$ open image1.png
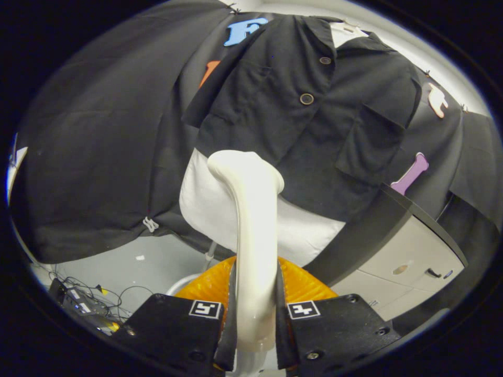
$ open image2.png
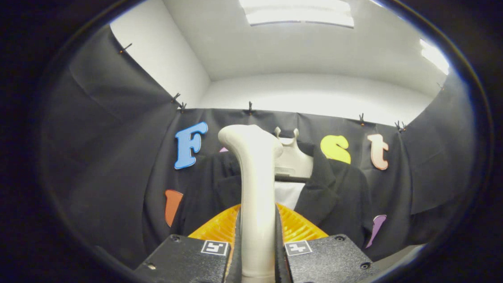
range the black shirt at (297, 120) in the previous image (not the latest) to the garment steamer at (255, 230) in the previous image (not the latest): 23.6 centimetres.
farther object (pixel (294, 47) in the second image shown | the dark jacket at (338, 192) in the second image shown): Pixel (294, 47) in the second image shown.
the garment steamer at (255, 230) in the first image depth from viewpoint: 12.3 centimetres.
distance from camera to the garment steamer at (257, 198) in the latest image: 10.9 centimetres.
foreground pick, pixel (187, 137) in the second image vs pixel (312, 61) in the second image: Pixel (187, 137) in the second image.
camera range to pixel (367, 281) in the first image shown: 24.7 centimetres.
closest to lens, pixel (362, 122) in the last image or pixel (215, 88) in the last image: Pixel (362, 122) in the last image.
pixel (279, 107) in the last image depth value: 160.1 centimetres.
